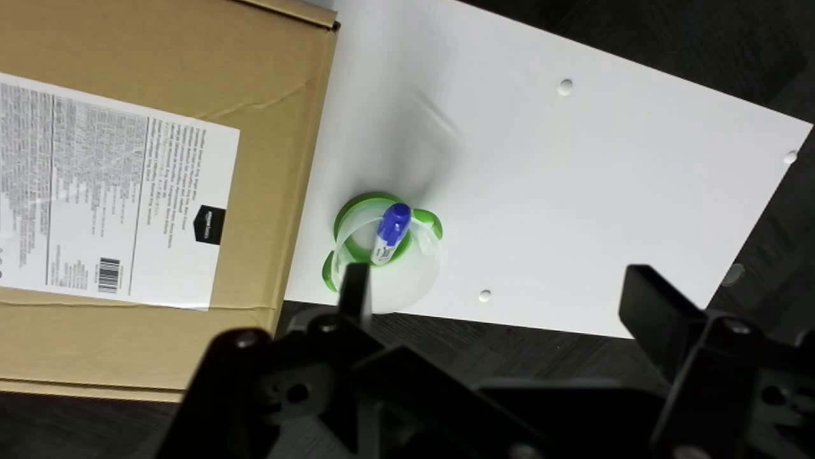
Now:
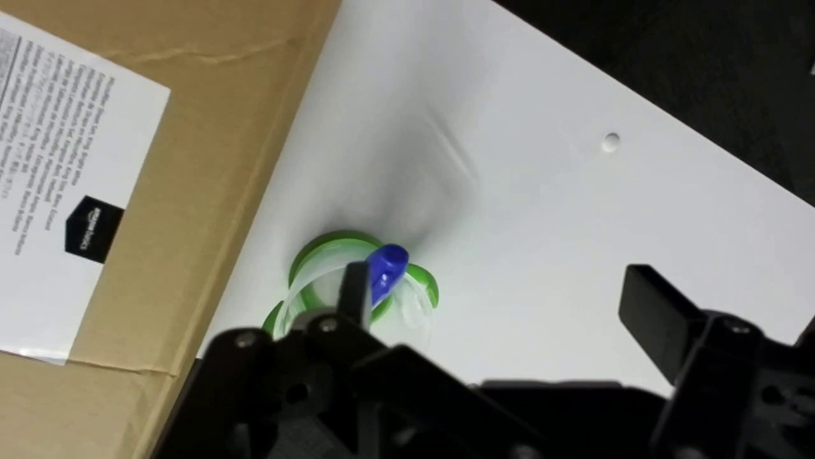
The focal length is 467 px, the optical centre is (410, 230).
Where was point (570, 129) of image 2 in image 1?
[529, 83]
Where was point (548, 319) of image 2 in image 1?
[537, 232]
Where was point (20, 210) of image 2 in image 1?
[166, 220]
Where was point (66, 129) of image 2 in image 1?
[183, 167]
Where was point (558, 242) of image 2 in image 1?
[535, 172]
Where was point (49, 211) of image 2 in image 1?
[183, 218]
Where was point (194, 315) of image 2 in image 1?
[279, 268]
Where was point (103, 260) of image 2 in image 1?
[219, 243]
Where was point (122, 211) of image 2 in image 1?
[224, 211]
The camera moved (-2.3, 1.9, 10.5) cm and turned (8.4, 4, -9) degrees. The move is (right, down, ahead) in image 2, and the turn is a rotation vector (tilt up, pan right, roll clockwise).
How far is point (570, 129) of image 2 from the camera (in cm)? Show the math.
Same point in image 1: (529, 83)
Lens distortion: small
Corrected for the turn = (529, 83) rotated by (-8.4, -4, 9) degrees = (507, 174)
Shift in x = 507 - 570 = -63 px
Pixels from centre = 507 - 410 = 97 px
Depth = (focal length × move right - pixels from centre × move ahead) / shift = (467 × (-2.3) - 97 × 10.5) / (-63) = (-1074.1 - 1018.5) / (-63) = -2092.6 / (-63) = 33.2 cm
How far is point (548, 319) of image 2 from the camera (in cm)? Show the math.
Same point in image 1: (537, 232)
Lens distortion: small
Corrected for the turn = (537, 232) rotated by (-8.4, -4, 9) degrees = (497, 318)
Shift in x = 497 - 548 = -51 px
Pixels from centre = 497 - 410 = 87 px
Depth = (focal length × move right - pixels from centre × move ahead) / shift = (467 × (-2.3) - 87 × 10.5) / (-51) = (-1074.1 - 913.5) / (-51) = -1987.6 / (-51) = 39.0 cm
